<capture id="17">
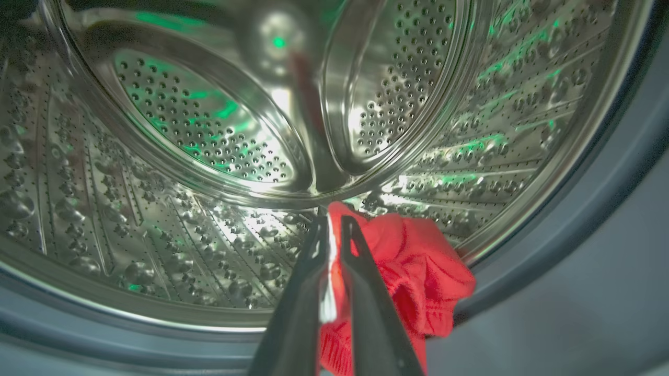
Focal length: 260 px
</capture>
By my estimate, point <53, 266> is 15.3 cm from the camera.
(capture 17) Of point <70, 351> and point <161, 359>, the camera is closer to point <70, 351>.
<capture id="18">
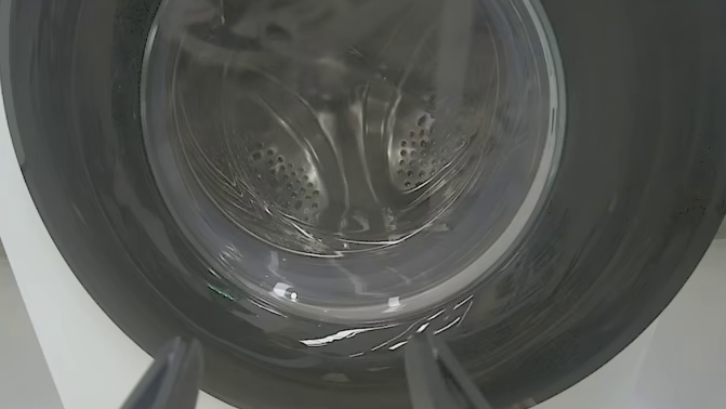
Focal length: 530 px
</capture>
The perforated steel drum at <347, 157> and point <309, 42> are 10.0 cm apart.
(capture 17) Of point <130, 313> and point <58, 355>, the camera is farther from point <130, 313>.
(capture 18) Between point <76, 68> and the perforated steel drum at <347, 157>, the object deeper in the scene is the perforated steel drum at <347, 157>.
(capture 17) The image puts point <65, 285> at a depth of 15.1 cm.
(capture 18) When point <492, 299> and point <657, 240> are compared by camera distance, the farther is point <492, 299>.
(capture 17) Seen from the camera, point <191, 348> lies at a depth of 16.7 cm.
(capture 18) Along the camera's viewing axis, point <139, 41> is 37.6 cm out.
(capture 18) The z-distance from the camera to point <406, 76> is 44.0 cm.
